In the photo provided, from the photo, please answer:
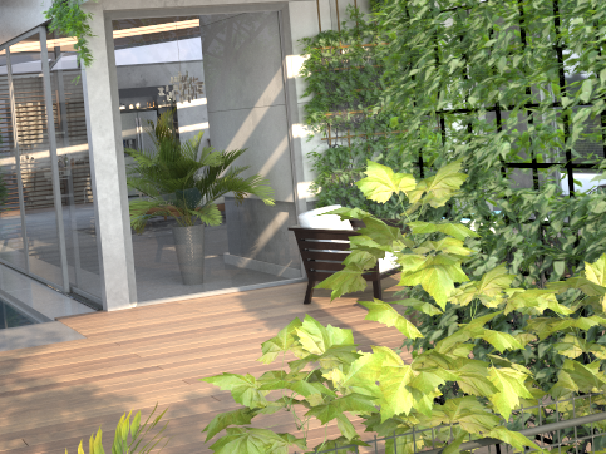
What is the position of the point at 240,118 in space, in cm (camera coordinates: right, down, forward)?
(-58, -101, 1029)

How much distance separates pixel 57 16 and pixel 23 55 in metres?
2.59

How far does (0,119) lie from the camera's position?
44.0 feet

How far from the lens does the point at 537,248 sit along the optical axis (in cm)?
434

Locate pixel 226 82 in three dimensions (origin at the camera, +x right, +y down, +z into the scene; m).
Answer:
(-0.70, -1.34, 10.20)

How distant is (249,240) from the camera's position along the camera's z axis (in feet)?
34.1

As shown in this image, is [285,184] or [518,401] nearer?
[518,401]

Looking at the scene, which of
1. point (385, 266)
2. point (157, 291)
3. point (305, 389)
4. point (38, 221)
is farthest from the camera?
point (38, 221)

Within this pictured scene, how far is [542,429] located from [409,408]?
44 centimetres

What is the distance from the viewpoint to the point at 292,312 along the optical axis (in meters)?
9.04

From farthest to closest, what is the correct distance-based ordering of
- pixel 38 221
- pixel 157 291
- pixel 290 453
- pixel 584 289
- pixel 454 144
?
pixel 38 221 → pixel 157 291 → pixel 290 453 → pixel 454 144 → pixel 584 289

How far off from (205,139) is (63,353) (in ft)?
9.16

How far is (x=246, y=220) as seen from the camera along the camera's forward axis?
10369mm

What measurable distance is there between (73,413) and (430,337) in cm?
255

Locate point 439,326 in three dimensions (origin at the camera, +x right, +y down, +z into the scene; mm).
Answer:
(564, 411, 4761)

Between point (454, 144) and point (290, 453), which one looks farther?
point (290, 453)

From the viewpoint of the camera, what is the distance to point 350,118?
418 inches

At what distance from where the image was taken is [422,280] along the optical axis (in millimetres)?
2340

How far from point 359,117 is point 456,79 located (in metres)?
6.10

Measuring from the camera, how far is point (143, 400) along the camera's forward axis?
6.57 meters

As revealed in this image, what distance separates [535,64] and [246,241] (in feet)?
21.1

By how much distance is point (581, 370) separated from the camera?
266 centimetres

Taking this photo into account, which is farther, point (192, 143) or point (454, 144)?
point (192, 143)
